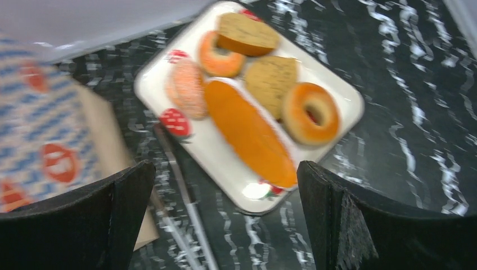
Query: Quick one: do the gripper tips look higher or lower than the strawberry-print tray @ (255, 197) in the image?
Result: Higher.
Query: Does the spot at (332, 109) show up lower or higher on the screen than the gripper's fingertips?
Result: Higher.
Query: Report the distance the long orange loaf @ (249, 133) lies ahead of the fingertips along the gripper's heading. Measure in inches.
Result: 5.7 inches.
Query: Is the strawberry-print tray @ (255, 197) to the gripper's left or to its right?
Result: Right.
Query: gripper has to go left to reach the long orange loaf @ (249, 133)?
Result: No.
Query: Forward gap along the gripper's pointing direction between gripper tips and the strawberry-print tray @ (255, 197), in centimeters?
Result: 8.7 centimeters.
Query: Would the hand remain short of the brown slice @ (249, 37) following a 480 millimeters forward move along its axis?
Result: No.
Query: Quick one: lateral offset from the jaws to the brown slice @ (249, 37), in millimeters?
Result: 31 millimeters right.
